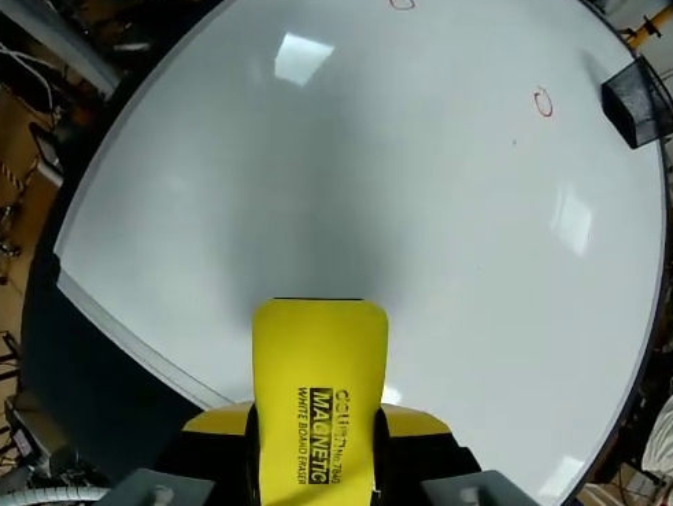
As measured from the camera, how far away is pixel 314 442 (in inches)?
3.24

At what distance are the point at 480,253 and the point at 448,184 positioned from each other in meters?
0.049

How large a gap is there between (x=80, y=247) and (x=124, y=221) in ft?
0.181

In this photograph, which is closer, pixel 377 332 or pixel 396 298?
pixel 377 332

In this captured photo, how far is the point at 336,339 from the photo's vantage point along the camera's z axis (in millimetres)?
92

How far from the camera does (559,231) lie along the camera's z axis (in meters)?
0.180

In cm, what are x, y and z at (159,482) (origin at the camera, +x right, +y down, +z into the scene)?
(-4.0, 5.2, 4.1)

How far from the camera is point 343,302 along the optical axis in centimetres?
9.6

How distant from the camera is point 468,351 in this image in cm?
16.9

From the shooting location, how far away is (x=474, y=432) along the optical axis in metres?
0.163

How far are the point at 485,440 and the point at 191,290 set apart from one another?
0.238 metres

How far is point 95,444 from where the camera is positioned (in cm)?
14.9

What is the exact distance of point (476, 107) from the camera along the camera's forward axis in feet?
0.613

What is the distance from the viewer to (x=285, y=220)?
17.3cm

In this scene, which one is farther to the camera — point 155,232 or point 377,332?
point 155,232

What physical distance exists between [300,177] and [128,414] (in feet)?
0.728

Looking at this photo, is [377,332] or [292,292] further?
[292,292]

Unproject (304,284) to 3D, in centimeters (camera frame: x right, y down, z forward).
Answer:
(-1.9, 1.9, 17.0)

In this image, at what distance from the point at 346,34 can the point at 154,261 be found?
230 millimetres

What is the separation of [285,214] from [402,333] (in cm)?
10.2

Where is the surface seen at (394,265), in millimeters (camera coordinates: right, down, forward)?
(35, 7, 173)
